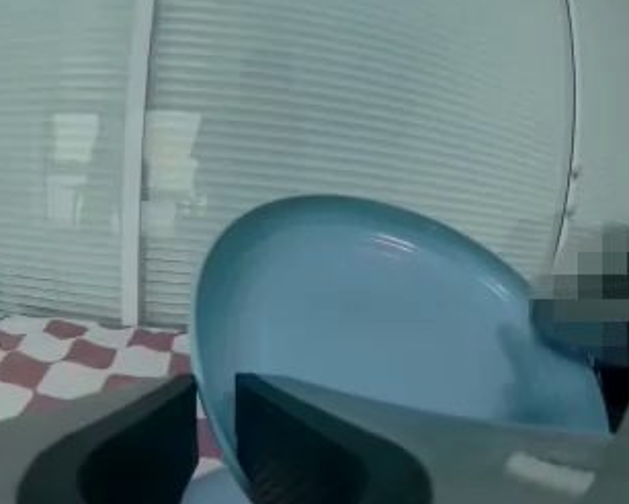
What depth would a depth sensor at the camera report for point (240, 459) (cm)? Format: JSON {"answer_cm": 10.1}
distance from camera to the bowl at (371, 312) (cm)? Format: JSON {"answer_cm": 18.5}
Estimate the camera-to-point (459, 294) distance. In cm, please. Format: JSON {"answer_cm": 21.9}
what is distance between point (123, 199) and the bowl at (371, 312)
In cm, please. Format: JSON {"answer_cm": 44.4}
